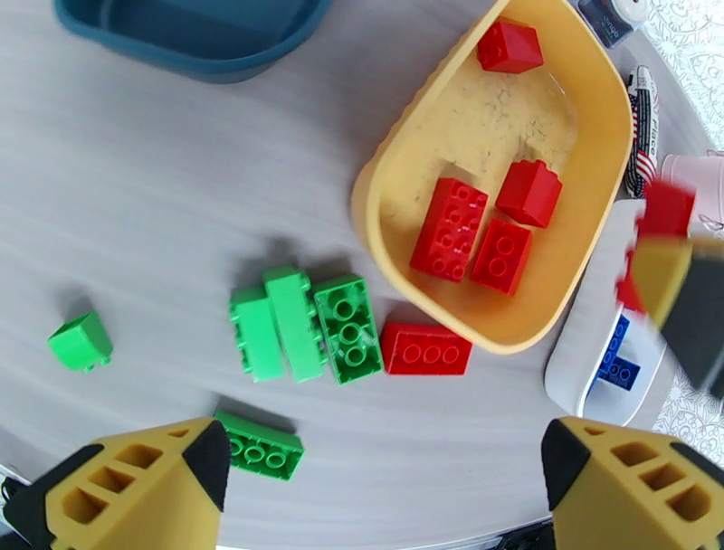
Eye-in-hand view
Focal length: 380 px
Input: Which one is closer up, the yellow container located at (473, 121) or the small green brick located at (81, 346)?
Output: The small green brick is closer to the camera.
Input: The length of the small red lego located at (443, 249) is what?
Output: I'd say 6 cm.
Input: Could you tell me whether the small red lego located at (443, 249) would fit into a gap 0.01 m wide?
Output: no
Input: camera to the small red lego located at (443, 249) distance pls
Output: Around 25 cm.
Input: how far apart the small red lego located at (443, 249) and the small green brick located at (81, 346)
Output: It's about 24 cm.
